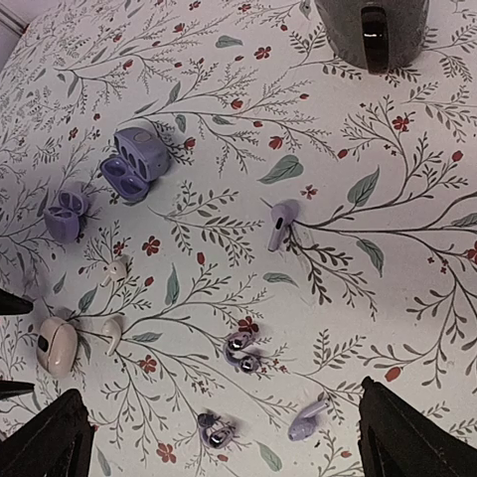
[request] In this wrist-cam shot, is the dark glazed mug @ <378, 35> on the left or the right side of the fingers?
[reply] right
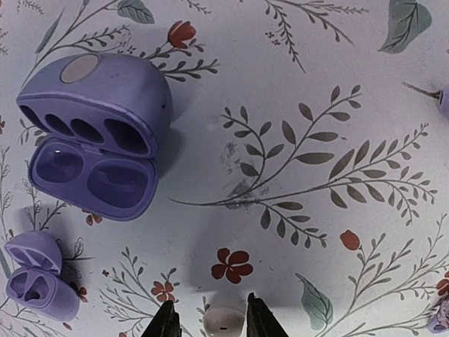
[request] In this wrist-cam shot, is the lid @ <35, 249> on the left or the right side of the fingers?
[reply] left
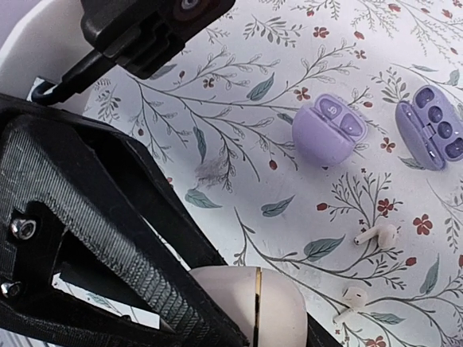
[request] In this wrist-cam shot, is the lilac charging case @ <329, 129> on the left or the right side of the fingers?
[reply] right
